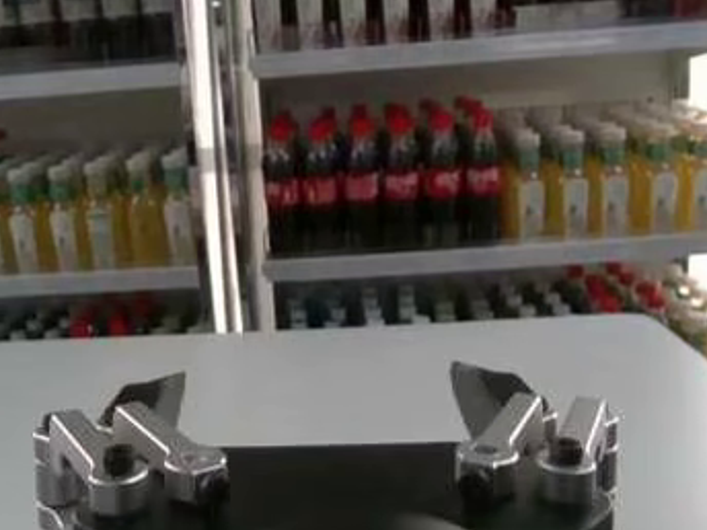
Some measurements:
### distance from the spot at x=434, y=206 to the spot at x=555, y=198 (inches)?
Estimated: 8.2 in.

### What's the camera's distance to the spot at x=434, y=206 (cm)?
I'd say 121.2 cm.

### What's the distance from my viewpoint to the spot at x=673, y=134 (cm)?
Looks like 118.3 cm.

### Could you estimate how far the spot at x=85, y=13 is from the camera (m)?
Maybe 1.160 m.

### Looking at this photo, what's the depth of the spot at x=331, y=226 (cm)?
It's 122.7 cm away.

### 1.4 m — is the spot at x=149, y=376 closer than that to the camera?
yep

